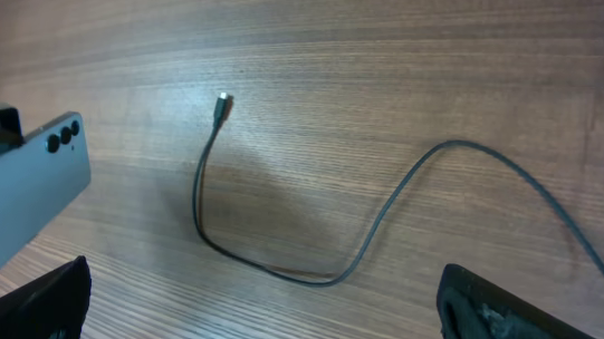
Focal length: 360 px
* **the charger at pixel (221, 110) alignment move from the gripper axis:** 0.050m left and 0.060m down.
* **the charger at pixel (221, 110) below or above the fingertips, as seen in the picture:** Above.
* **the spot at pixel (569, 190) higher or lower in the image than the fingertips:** Higher.
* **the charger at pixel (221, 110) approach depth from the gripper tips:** 0.319m.
